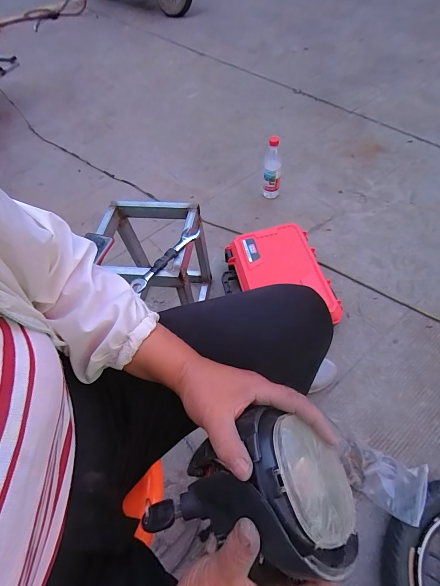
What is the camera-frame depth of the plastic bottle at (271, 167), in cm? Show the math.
Edges: (273, 135), (271, 199)
Physical size across the line of sight ≈ 23.1 cm
Size in the image = √((273 - 271)² + (199 - 135)²) = 64 px
Focal length ≈ 300 px
Distance from the camera = focal length × physical size / size in the image = 300 × 23.1 / 64 = 108.3 cm
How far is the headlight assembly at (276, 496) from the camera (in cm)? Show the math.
Edges: (147, 508), (349, 574)
Physical size across the line of sight ≈ 18.4 cm
Size in the image = √((349 - 147)² + (574 - 508)²) = 213 px
Distance from the camera = focal length × physical size / size in the image = 300 × 18.4 / 213 = 25.9 cm
